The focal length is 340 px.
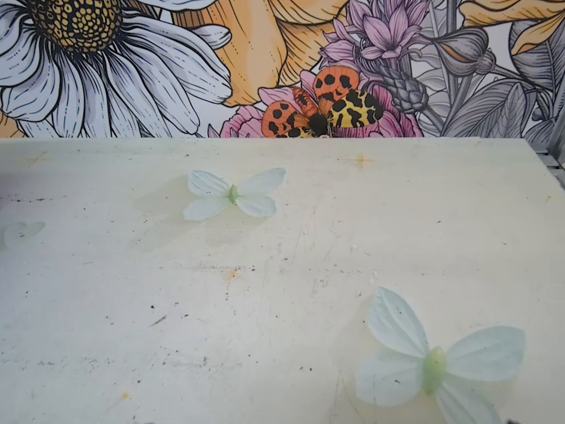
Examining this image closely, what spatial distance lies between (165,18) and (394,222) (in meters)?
0.313

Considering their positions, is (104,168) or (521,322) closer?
(521,322)

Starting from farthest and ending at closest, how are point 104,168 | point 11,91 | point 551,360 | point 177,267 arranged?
point 11,91
point 104,168
point 177,267
point 551,360

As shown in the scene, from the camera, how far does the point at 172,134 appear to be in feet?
1.549

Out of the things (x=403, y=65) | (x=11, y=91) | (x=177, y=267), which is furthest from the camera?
(x=11, y=91)

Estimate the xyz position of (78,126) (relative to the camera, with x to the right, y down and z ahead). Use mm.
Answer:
(-254, -99, 487)

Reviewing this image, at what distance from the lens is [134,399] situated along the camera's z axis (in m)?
0.205

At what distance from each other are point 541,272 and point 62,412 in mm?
332

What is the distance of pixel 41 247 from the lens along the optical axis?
0.318 meters

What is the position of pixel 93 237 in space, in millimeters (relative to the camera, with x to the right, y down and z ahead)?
(-160, 22, 322)

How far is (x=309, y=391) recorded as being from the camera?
7.57 inches

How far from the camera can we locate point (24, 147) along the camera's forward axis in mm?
456

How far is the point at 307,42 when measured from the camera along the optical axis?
1.258ft

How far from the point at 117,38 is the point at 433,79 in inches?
13.90

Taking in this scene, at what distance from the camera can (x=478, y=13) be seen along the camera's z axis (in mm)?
341

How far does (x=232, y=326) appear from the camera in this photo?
234 millimetres

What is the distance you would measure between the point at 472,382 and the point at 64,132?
53.4cm

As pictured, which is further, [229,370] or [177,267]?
[177,267]

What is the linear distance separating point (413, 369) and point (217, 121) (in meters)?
0.363

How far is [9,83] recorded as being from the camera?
47.3cm

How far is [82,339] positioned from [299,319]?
0.474ft

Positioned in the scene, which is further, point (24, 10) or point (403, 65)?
point (24, 10)

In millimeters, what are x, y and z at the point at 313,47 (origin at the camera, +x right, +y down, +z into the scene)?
(37, -165, 385)
